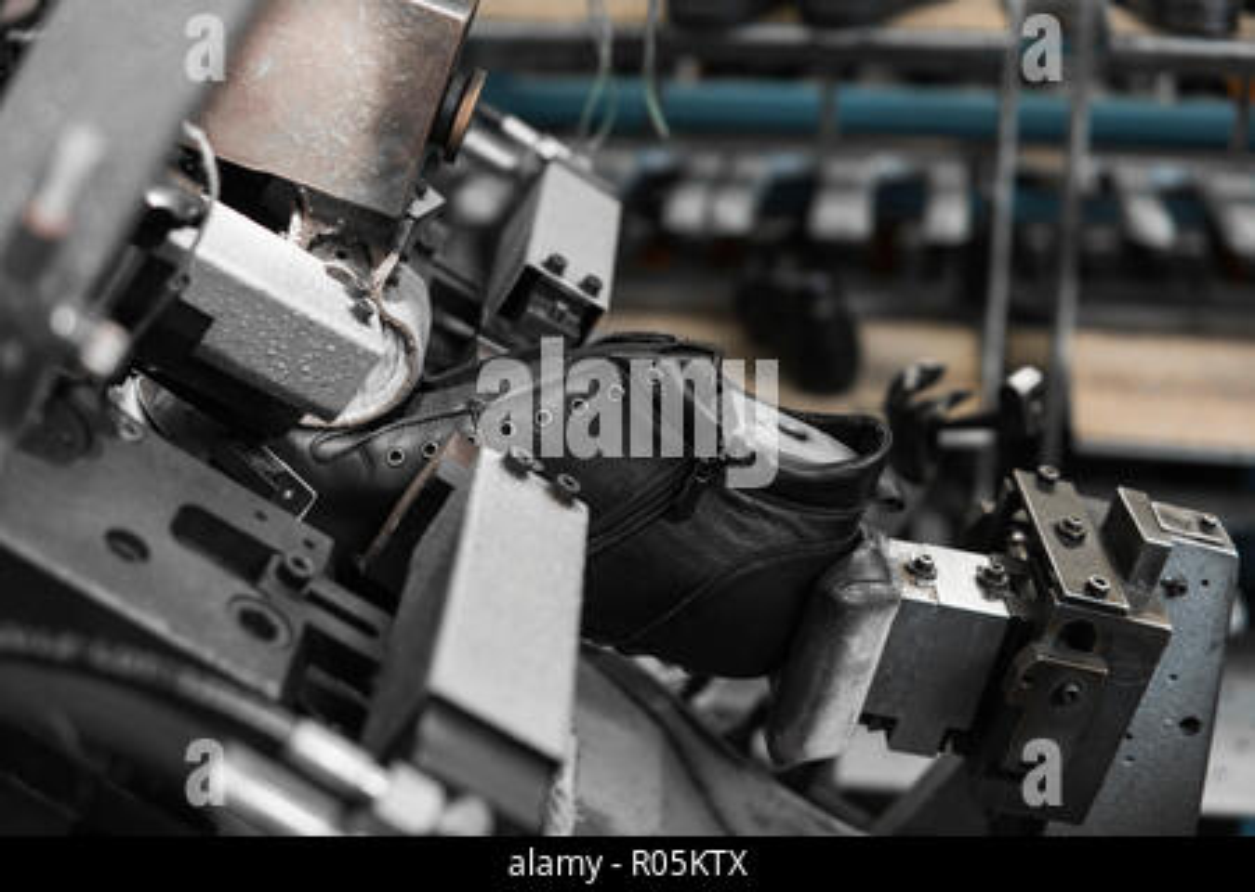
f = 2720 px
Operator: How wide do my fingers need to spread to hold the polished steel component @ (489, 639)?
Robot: 65 mm
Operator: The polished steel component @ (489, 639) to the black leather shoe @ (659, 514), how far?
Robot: 204 mm
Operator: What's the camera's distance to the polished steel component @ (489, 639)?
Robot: 943 mm
